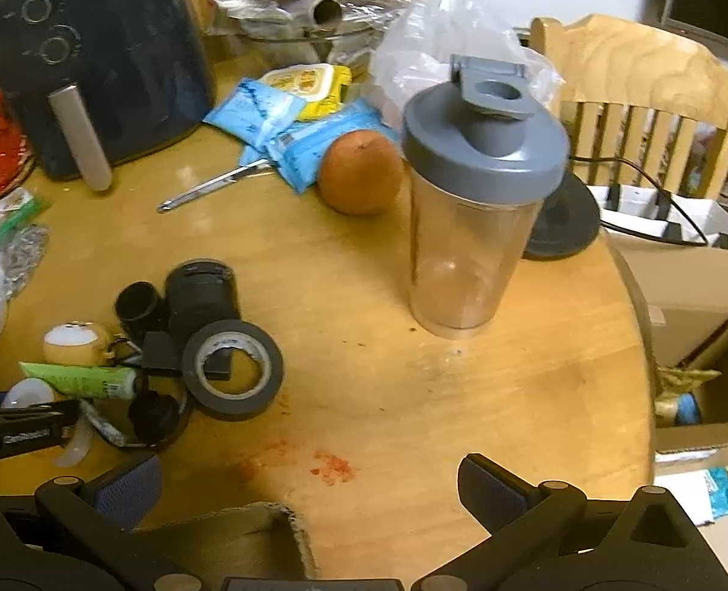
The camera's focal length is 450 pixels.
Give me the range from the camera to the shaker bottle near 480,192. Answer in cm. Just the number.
21.4
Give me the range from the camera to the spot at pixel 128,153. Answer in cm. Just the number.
49.0
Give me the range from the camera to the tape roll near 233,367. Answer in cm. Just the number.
33.6
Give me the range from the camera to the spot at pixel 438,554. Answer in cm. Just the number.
25.5
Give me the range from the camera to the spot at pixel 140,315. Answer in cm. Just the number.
31.3
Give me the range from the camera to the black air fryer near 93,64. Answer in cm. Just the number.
38.1
